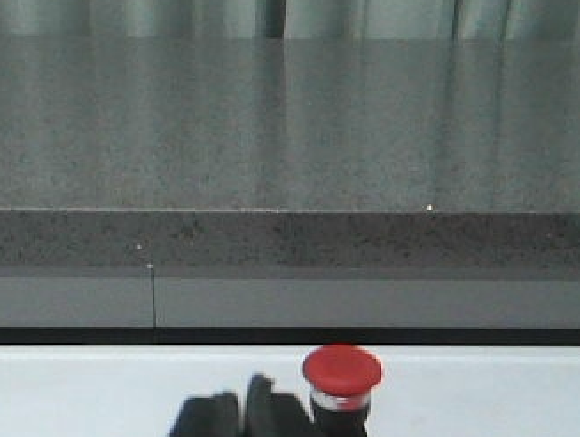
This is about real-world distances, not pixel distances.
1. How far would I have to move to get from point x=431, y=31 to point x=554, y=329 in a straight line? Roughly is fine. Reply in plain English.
It comes to 60 centimetres.
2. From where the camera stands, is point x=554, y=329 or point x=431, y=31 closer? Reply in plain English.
That's point x=554, y=329.
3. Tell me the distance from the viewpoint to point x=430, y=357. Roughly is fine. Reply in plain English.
It's roughly 58 centimetres from the lens.
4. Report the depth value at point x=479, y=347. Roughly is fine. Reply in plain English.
Roughly 59 centimetres.
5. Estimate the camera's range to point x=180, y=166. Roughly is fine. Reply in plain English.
Maybe 63 centimetres.
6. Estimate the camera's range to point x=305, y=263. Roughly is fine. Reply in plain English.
That's 56 centimetres.
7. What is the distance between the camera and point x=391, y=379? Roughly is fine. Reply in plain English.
Estimated at 55 centimetres.
